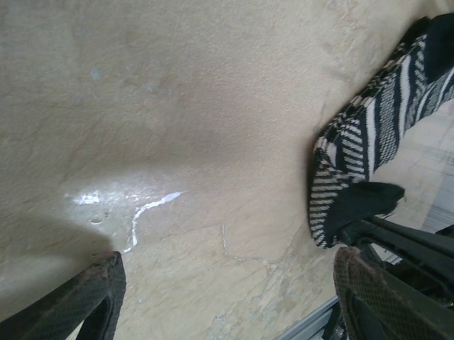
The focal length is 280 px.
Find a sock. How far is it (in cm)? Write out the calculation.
Position in the image: (362, 139)
Edges: (319, 245), (438, 16)
Apparent size = sqrt((438 - 319)^2 + (245 - 16)^2) = 258 px
Physical size ≈ 17.7 cm
Distance from the camera = focal length * physical size / apparent size = 280 * 17.7 / 258 = 19.2 cm
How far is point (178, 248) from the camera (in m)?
0.12
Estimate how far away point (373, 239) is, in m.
0.18
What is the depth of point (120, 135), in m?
0.09
